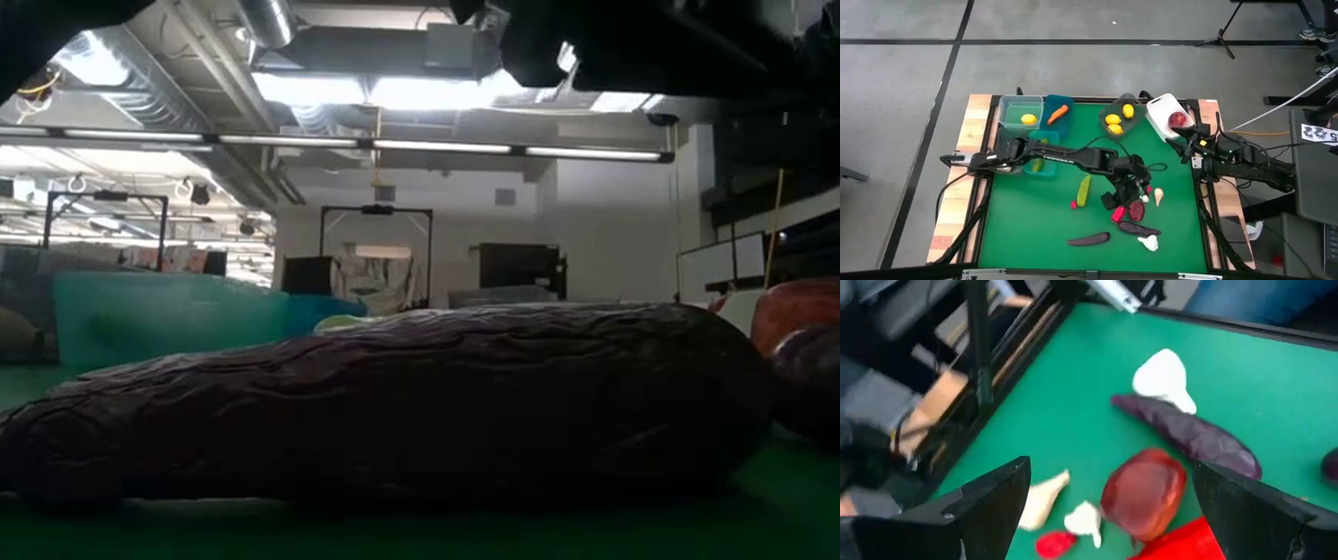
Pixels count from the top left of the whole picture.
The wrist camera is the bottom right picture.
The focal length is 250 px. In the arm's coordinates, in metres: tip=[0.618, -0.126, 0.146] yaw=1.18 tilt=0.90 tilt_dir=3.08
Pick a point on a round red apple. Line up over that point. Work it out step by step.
Round red apple: at (1144, 495)
Going straight down, the gripper lands at: (1155, 504)
Gap right in the picture ~ -0.007 m
Gap up in the picture ~ 0.007 m
Picture right, in the arm's axes = (cos(yaw), sin(yaw)) = (cos(1.18), sin(1.18)) = (0.381, 0.925)
Picture up, in the arm's axes = (-sin(yaw), cos(yaw)) = (-0.925, 0.381)
Move = gap right * picture right + gap up * picture up = -0.007 * (0.381, 0.925) + 0.007 * (-0.925, 0.381) = (-0.009, -0.004) m
Target = tip + move = (0.618, -0.126) + (-0.009, -0.004) = (0.609, -0.130) m
Distance to move = sqrt((-0.009)**2 + (-0.004)**2) = 0.010 m
Lined up before moving (within 0.02 m)? 0.010 < 0.02, so yes
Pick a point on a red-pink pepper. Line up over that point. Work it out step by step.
Red-pink pepper: at (1191, 543)
Going straight down, the gripper lands at: (1155, 504)
Gap right in the picture ~ 0.020 m
Gap up in the picture ~ -0.027 m
Picture right, in the arm's axes = (cos(yaw), sin(yaw)) = (cos(1.18), sin(1.18)) = (0.381, 0.925)
Picture up, in the arm's axes = (-sin(yaw), cos(yaw)) = (-0.925, 0.381)
Move = gap right * picture right + gap up * picture up = 0.020 * (0.381, 0.925) + (-0.027) * (-0.925, 0.381) = (0.033, 0.008) m
Target = tip + move = (0.618, -0.126) + (0.033, 0.008) = (0.651, -0.118) m
Distance to move = sqrt(0.033**2 + 0.008**2) = 0.034 m
Lined up before moving (within 0.02 m)? 0.034 >= 0.02, so no
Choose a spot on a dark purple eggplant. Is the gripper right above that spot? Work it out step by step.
Dark purple eggplant: at (1188, 432)
Going straight down, the gripper lands at: (1155, 504)
Gap right in the picture ~ 0.033 m
Gap up in the picture ~ 0.062 m
Picture right, in the arm's axes = (cos(yaw), sin(yaw)) = (cos(1.18), sin(1.18)) = (0.381, 0.925)
Picture up, in the arm's axes = (-sin(yaw), cos(yaw)) = (-0.925, 0.381)
Move = gap right * picture right + gap up * picture up = 0.033 * (0.381, 0.925) + 0.062 * (-0.925, 0.381) = (-0.045, 0.054) m
Target = tip + move = (0.618, -0.126) + (-0.045, 0.054) = (0.573, -0.072) m
Distance to move = sqrt((-0.045)**2 + 0.054**2) = 0.070 m
Lined up (within 0.02 m)? 0.070 >= 0.02, so no
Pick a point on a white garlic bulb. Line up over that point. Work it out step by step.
White garlic bulb: at (1165, 378)
Going straight down, the gripper lands at: (1155, 504)
Gap right in the picture ~ 0.021 m
Gap up in the picture ~ 0.120 m
Picture right, in the arm's axes = (cos(yaw), sin(yaw)) = (cos(1.18), sin(1.18)) = (0.381, 0.925)
Picture up, in the arm's axes = (-sin(yaw), cos(yaw)) = (-0.925, 0.381)
Move = gap right * picture right + gap up * picture up = 0.021 * (0.381, 0.925) + 0.120 * (-0.925, 0.381) = (-0.103, 0.065) m
Target = tip + move = (0.618, -0.126) + (-0.103, 0.065) = (0.515, -0.061) m
Distance to move = sqrt((-0.103)**2 + 0.065**2) = 0.122 m
Lined up before moving (within 0.02 m)? 0.122 >= 0.02, so no
